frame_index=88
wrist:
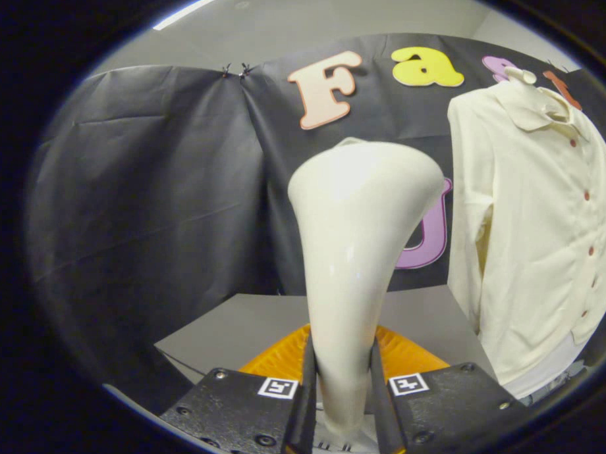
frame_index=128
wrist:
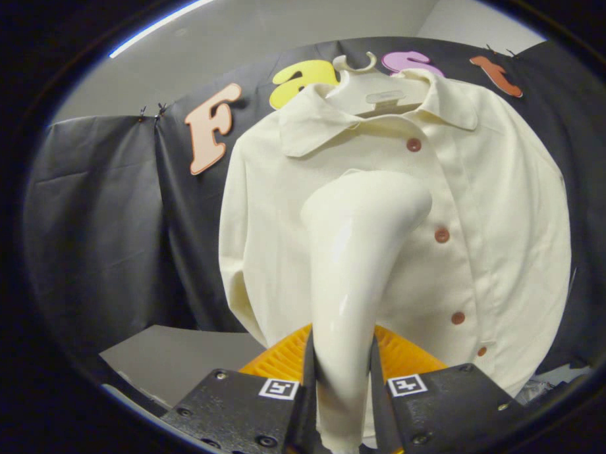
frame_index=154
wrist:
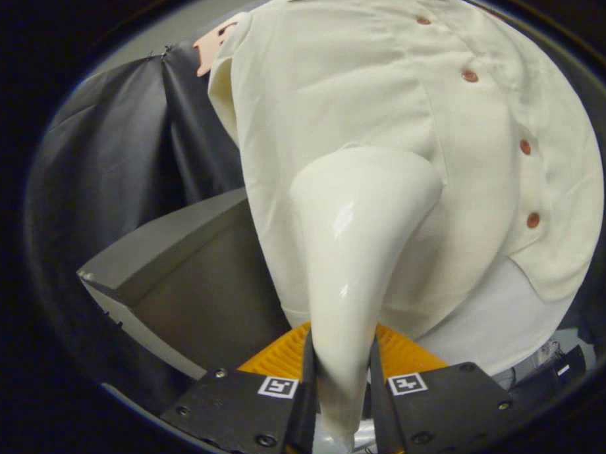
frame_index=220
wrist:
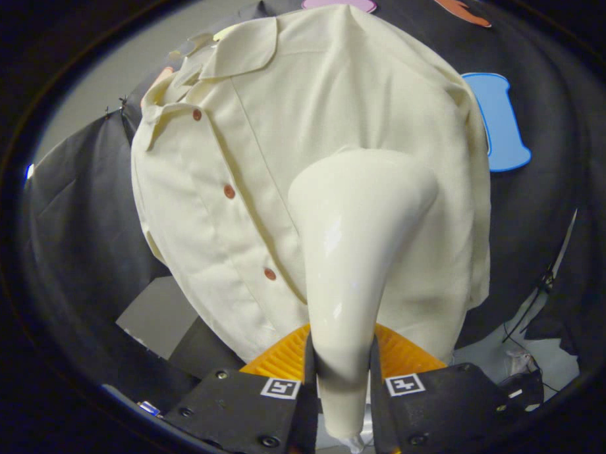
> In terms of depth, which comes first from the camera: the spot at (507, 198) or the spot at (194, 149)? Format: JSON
{"value": "spot at (194, 149)"}
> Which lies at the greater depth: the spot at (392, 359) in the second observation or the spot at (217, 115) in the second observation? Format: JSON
{"value": "spot at (217, 115) in the second observation"}
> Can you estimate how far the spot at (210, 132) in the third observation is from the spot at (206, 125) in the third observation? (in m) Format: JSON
{"value_m": 0.038}
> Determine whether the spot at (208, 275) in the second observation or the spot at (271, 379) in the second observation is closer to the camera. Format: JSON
{"value": "spot at (271, 379) in the second observation"}
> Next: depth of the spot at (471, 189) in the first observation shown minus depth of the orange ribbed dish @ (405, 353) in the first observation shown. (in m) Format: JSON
{"value_m": 0.161}
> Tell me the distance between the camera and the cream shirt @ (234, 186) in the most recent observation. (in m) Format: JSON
{"value_m": 0.207}
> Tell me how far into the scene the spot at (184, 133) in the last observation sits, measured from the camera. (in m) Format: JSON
{"value_m": 0.204}
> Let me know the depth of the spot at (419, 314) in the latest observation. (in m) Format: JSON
{"value_m": 0.198}
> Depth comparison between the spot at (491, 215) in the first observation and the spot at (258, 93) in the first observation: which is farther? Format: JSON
{"value": "spot at (258, 93) in the first observation"}
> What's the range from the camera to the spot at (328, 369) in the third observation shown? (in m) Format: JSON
{"value_m": 0.092}
